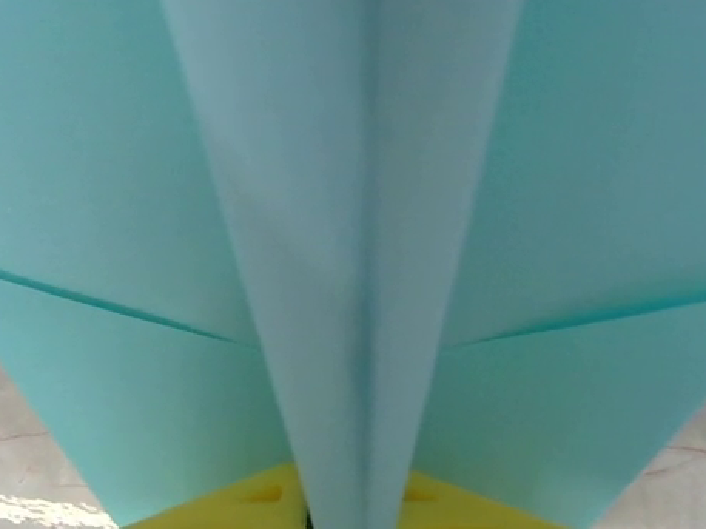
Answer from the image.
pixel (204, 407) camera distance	0.09 m.
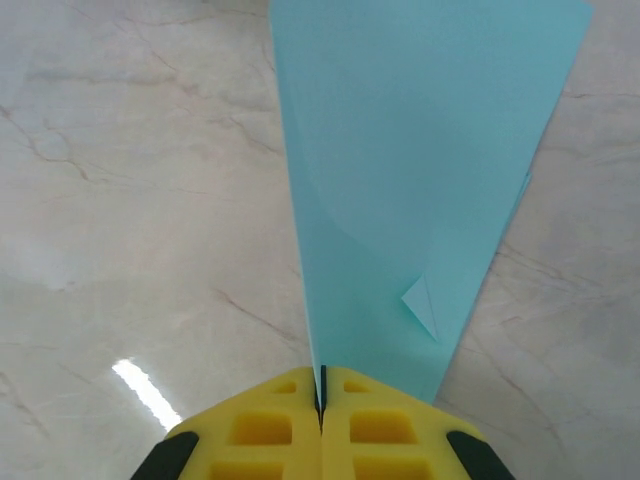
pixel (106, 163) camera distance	0.14 m.
